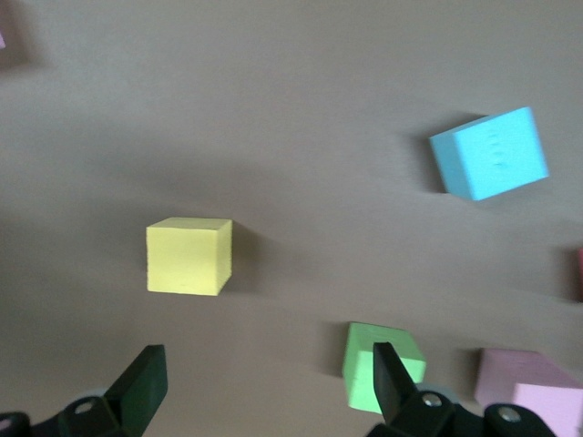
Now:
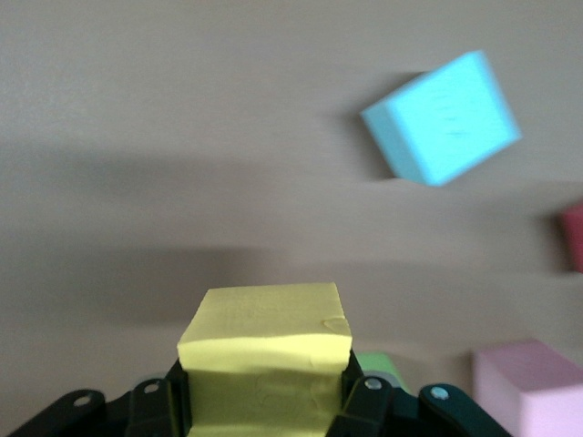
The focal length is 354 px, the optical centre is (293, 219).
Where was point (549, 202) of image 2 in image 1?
[570, 238]
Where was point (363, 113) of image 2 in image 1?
[431, 138]
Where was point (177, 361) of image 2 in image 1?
on the gripper
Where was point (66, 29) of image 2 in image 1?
[228, 39]
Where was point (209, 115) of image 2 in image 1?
[314, 117]
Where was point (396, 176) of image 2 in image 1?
[446, 190]
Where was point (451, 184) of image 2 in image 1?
[489, 207]
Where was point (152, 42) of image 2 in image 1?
[286, 57]
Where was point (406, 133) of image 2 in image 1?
[463, 158]
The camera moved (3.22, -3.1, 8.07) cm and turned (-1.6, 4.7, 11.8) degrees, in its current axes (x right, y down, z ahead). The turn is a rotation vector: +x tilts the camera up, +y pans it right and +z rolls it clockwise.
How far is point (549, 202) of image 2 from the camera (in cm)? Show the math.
Match in image 1: (570, 238)
Lens distortion: small
With the camera's turn undone = (570, 238) rotated by (1.6, -4.7, -11.8) degrees = (524, 176)
Shift in y = 176 - 202 = -26 px
Pixels from centre = 176 - 219 = -43 px
Depth = (focal length × move down - pixels from centre × move ahead) / shift = (354 × (-3.1) - (-43) × 8.07) / (-26) = (-1097.4 - (-347.01)) / (-26) = -750.39 / (-26) = 28.9 cm
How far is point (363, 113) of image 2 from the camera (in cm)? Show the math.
Match in image 1: (431, 138)
Lens distortion: small
With the camera's turn undone = (431, 138) rotated by (1.6, -4.7, -11.8) degrees = (380, 107)
Shift in x = 380 - 363 = 17 px
Pixels from centre = 380 - 293 = 87 px
Depth = (focal length × move right - pixels from centre × move ahead) / shift = (354 × 3.22 - 87 × 8.07) / 17 = (1139.88 - 702.09) / 17 = 437.79 / 17 = 25.8 cm
